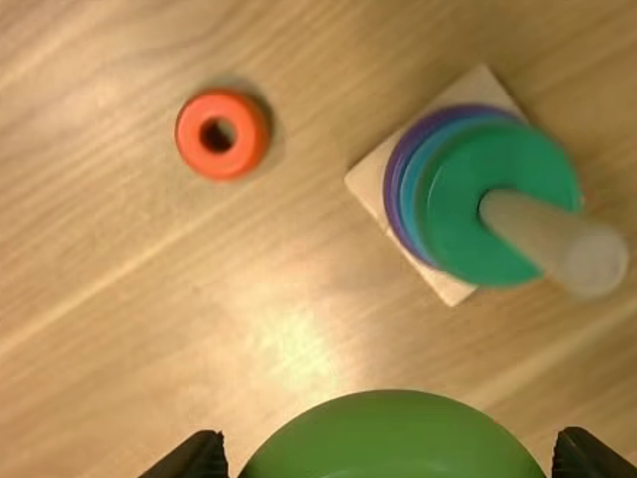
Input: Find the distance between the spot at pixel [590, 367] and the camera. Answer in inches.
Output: Roughly 11.6 in.
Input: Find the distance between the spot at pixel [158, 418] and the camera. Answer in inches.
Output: Roughly 12.9 in.
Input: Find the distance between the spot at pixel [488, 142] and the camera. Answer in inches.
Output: Roughly 7.3 in.
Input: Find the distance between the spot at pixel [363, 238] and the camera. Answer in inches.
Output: Roughly 11.7 in.
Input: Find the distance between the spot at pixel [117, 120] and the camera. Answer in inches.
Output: Roughly 11.8 in.
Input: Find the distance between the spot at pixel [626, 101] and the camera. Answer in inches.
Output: Roughly 10.6 in.
